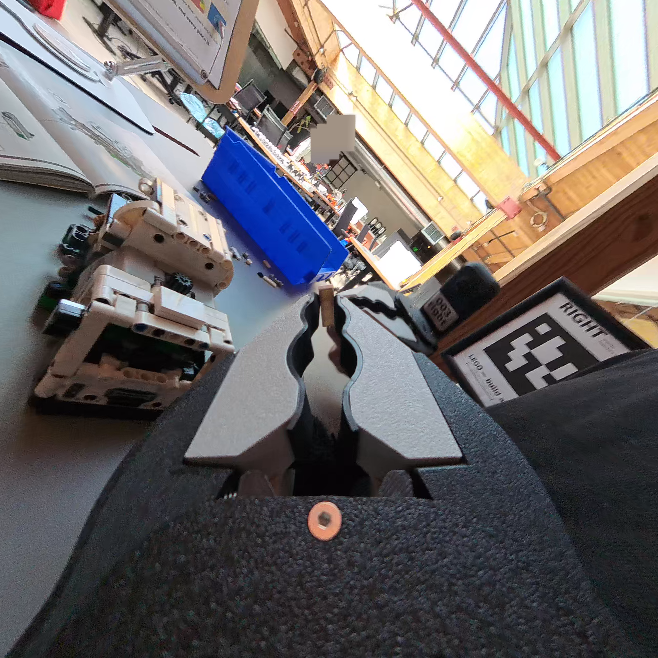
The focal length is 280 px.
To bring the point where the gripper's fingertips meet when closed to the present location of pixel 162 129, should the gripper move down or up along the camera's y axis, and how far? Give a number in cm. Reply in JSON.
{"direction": "up", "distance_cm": 37.3}

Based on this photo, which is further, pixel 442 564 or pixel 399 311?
pixel 399 311

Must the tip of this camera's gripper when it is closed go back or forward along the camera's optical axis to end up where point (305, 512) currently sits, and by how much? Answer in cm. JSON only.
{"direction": "back", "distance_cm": 10.2}

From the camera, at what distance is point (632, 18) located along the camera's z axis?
3.08m

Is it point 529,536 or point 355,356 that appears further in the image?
point 355,356

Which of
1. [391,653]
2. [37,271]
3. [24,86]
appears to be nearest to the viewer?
[391,653]

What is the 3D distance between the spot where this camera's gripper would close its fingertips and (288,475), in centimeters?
15.1

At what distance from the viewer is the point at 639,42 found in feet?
10.18

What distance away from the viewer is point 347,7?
471.1 cm

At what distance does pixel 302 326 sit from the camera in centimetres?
10.9

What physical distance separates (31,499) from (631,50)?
5.81m

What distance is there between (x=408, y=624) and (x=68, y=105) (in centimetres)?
47.9

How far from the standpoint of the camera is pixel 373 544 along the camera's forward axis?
0.153 ft

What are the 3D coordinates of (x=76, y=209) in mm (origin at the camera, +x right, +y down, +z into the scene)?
(-212, -100, 232)

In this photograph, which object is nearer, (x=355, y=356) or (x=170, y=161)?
(x=355, y=356)

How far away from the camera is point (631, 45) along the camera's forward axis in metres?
3.19

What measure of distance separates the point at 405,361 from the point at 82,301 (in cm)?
15.3

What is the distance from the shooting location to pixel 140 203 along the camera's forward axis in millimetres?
152

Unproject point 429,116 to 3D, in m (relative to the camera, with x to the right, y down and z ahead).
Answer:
(1.719, -3.635, 4.719)

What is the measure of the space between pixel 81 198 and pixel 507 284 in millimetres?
880

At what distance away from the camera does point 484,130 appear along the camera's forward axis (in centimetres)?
452.9

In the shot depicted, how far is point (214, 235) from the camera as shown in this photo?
0.625ft

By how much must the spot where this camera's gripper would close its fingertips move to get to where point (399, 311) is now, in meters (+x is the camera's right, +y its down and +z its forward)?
(0.077, -0.005, 0.149)

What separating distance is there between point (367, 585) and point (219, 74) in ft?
2.15

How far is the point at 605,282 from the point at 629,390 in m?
0.66

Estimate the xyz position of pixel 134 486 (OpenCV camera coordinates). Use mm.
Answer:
(-41, 33, 58)

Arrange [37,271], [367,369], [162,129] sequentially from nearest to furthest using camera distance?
1. [367,369]
2. [37,271]
3. [162,129]
